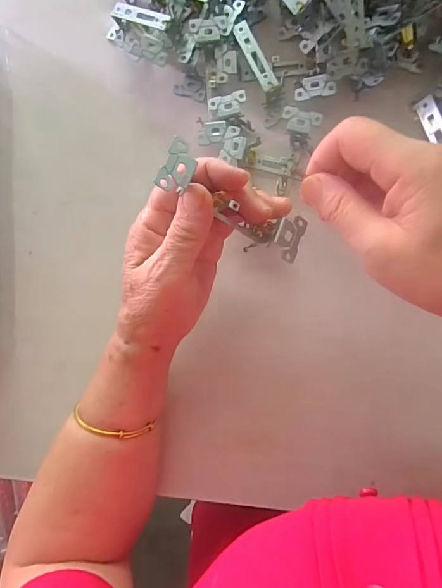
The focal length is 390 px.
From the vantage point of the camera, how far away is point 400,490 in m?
0.321

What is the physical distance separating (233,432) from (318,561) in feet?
0.479

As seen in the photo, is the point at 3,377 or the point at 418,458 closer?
the point at 418,458

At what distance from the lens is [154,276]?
0.815ft

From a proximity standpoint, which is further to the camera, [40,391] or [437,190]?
[40,391]

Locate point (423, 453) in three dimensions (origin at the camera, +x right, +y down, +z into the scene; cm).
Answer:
(16.7, 13.2, 32.4)

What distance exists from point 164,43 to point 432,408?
0.385 m

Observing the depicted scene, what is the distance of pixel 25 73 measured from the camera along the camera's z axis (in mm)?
408

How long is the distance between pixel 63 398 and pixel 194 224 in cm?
23.4

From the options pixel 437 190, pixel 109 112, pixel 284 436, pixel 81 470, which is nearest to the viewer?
pixel 437 190

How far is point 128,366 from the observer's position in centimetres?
28.9

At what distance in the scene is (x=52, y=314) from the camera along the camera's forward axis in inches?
15.08

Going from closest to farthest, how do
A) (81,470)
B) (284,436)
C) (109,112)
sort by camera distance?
(81,470)
(284,436)
(109,112)

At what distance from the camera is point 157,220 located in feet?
0.838

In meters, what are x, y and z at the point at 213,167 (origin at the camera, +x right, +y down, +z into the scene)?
(-0.005, -0.079, 0.244)

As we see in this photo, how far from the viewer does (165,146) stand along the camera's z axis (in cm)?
37.4

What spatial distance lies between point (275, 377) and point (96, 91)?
1.071 ft

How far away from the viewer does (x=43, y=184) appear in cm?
39.3

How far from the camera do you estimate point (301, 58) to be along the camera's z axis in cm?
35.3

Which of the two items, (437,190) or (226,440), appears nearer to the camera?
(437,190)

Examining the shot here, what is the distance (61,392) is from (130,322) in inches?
5.98

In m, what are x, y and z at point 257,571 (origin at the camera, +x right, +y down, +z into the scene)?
(0.020, 0.157, 0.221)

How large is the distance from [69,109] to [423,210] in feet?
1.167
